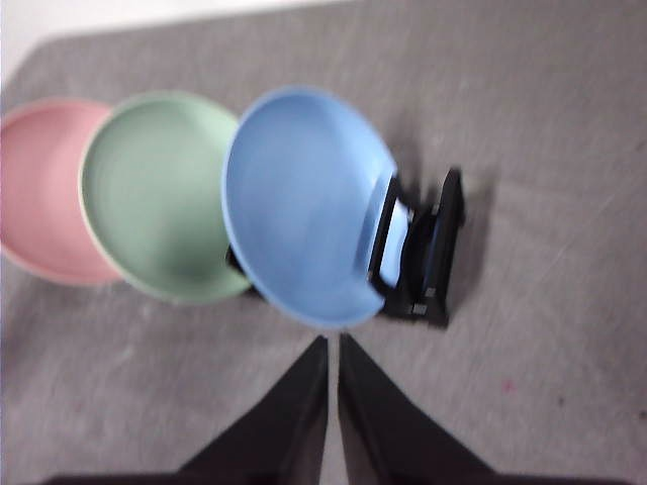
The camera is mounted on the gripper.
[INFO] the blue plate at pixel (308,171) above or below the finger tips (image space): above
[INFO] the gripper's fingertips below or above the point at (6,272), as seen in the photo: below
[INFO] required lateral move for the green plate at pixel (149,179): left
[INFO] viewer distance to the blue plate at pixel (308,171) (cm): 40.1
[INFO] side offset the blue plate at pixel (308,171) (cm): left by 2.0
